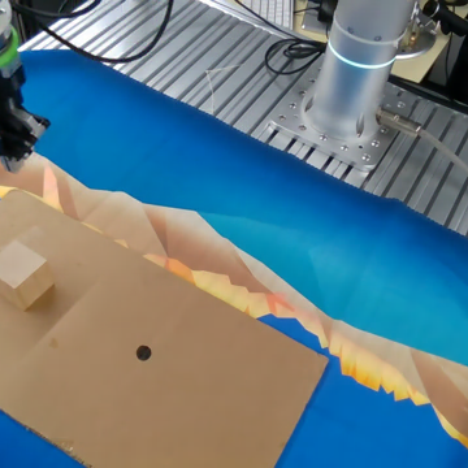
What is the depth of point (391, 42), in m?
0.99
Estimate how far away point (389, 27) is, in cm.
96.1
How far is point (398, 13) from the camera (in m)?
0.94
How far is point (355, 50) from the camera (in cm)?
100.0
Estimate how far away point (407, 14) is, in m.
0.96
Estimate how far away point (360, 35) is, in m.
0.98
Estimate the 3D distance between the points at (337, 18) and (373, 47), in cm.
8.1
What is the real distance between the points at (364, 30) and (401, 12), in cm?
6.2
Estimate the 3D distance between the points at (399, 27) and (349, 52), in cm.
9.1
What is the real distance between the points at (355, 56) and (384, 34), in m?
0.06
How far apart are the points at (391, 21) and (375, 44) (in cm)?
4.7
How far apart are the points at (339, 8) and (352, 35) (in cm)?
5.2
